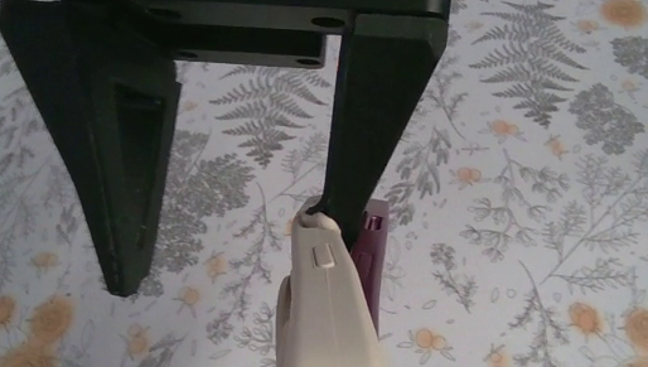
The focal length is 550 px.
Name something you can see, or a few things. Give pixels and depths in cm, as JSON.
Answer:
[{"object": "phone case", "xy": [329, 351], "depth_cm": 7.5}]

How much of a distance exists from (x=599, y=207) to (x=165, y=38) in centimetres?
35.2

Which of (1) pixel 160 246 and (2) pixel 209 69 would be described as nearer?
(1) pixel 160 246

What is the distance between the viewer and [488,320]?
358 millimetres

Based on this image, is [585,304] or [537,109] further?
[537,109]

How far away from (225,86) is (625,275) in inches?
13.86

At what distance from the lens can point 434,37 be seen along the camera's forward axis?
11.7 centimetres

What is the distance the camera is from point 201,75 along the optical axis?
500mm

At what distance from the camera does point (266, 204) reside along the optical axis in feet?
1.371

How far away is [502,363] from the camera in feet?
1.120

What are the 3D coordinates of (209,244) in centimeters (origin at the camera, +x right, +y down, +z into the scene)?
(-8.4, 4.5, 40.0)

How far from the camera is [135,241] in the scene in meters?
0.156

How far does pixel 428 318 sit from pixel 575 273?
11.0 cm

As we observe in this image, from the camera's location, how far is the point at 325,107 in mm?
471

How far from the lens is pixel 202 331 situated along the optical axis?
0.362m

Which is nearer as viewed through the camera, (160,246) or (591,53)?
(160,246)

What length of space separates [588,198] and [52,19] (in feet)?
1.274

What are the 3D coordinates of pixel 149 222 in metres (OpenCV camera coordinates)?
(-0.053, 0.012, 0.165)
